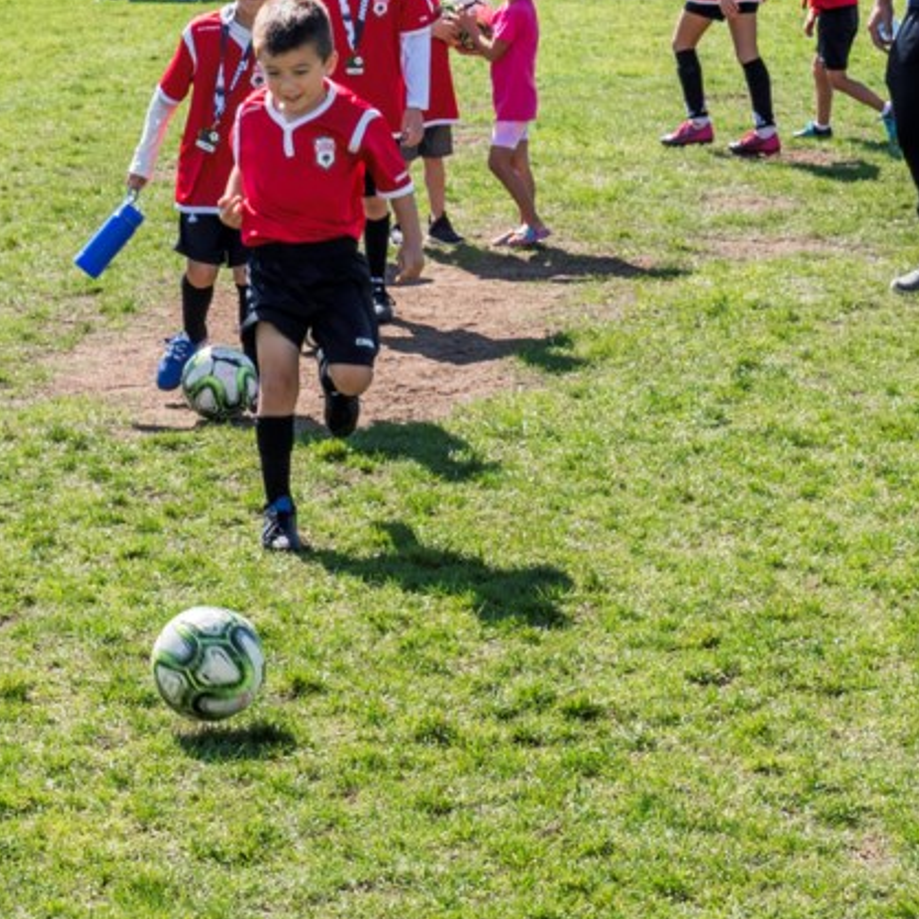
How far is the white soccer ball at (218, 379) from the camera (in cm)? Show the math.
Edges: (179, 384), (258, 384)
Physical span ≈ 31.0 cm
Apparent span = 258 - 179 = 79 px
Focal length ≈ 2090 px
Distance = focal length × physical span / apparent span = 2090 × 31.0 / 79 = 820.1 cm
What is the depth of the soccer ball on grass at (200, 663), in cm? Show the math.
Edges: (207, 605), (207, 721)
Physical span ≈ 30.4 cm
Apparent span = 721 - 605 = 116 px
Distance = focal length × physical span / apparent span = 2090 × 30.4 / 116 = 547.7 cm
